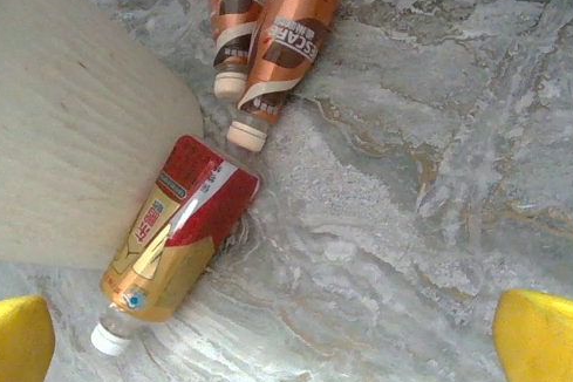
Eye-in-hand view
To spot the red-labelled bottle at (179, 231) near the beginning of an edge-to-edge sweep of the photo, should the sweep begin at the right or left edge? left
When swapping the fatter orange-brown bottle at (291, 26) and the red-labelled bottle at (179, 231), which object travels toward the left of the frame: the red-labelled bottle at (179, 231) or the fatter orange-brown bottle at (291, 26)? the fatter orange-brown bottle
